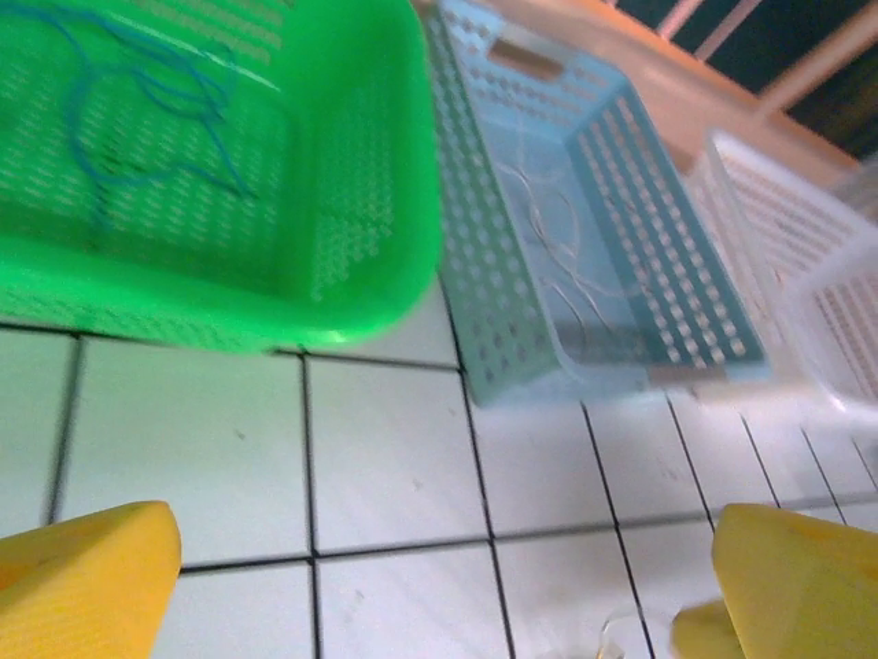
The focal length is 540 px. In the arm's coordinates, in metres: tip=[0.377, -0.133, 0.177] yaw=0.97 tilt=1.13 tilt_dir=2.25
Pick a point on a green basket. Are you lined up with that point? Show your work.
Green basket: pixel (316, 260)
Where the gripper would land, going straight down: (220, 619)
Gap right in the image ~ 0.008 m
Gap up in the image ~ 0.169 m
Image right, in the arm's axes = (cos(yaw), sin(yaw)) = (cos(0.97), sin(0.97)) = (0.565, 0.825)
Image up, in the arm's axes = (-sin(yaw), cos(yaw)) = (-0.825, 0.565)
Move = gap right * image right + gap up * image up = 0.008 * (0.565, 0.825) + 0.169 * (-0.825, 0.565) = (-0.135, 0.102) m
New position = tip + move = (0.377, -0.133) + (-0.135, 0.102) = (0.242, -0.031) m
Distance to move = sqrt((-0.135)**2 + 0.102**2) = 0.169 m
Lined up (within 0.02 m)? 0.169 >= 0.02, so no
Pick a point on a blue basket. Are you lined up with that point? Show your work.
Blue basket: pixel (590, 288)
Where the gripper would land, going straight down: (220, 619)
Gap right in the image ~ 0.234 m
Gap up in the image ~ 0.249 m
Image right, in the arm's axes = (cos(yaw), sin(yaw)) = (cos(0.97), sin(0.97)) = (0.565, 0.825)
Image up, in the arm's axes = (-sin(yaw), cos(yaw)) = (-0.825, 0.565)
Move = gap right * image right + gap up * image up = 0.234 * (0.565, 0.825) + 0.249 * (-0.825, 0.565) = (-0.073, 0.334) m
New position = tip + move = (0.377, -0.133) + (-0.073, 0.334) = (0.304, 0.201) m
Distance to move = sqrt((-0.073)**2 + 0.334**2) = 0.342 m
Lined up (within 0.02 m)? 0.342 >= 0.02, so no
